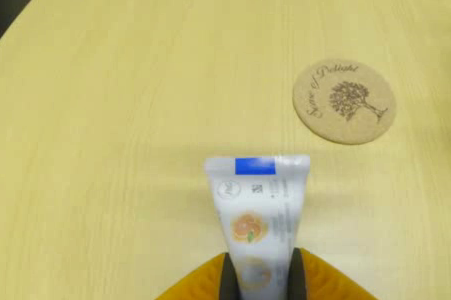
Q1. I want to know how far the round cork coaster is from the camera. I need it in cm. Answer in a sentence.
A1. The round cork coaster appears at a camera distance of 29.2 cm.

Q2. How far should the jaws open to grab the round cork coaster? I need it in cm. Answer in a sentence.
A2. The width of the round cork coaster is 10.1 cm.

